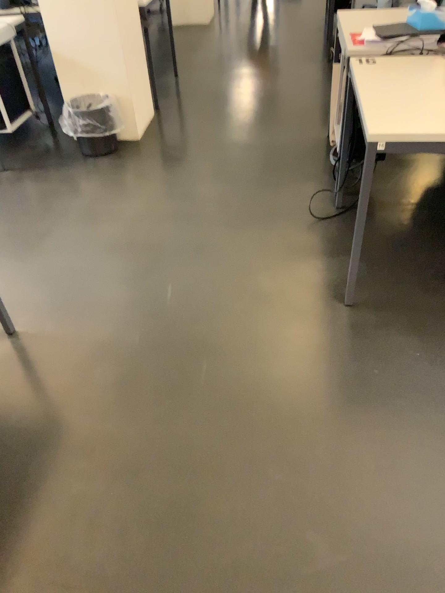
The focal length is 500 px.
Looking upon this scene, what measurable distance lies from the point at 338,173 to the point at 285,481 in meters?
1.66

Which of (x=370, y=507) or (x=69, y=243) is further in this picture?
(x=69, y=243)

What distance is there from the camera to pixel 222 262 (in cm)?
232

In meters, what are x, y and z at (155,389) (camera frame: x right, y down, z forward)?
(-0.24, 0.35, 1.77)

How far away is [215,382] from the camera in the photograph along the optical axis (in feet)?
5.83

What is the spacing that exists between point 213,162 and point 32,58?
157cm

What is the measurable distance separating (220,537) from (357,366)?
0.77 metres

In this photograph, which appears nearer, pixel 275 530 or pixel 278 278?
pixel 275 530

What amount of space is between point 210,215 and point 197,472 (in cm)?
147

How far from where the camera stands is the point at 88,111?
3178 millimetres

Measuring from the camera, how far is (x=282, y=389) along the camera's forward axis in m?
1.73

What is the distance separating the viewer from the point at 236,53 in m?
4.85

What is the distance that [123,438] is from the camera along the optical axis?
5.31 ft

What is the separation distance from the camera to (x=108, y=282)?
225 centimetres

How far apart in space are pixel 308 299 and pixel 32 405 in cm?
114

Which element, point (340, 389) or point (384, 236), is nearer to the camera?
point (340, 389)

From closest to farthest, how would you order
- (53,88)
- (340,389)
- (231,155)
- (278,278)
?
(340,389), (278,278), (231,155), (53,88)

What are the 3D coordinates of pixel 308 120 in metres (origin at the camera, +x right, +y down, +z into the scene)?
(0.62, -1.21, 3.53)

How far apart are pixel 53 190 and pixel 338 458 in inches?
89.6

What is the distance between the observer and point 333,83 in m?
2.41

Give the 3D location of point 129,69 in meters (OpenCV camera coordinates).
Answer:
(-0.58, -1.40, 3.16)

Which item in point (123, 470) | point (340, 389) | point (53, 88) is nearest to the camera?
point (123, 470)

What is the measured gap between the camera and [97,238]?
8.31 feet
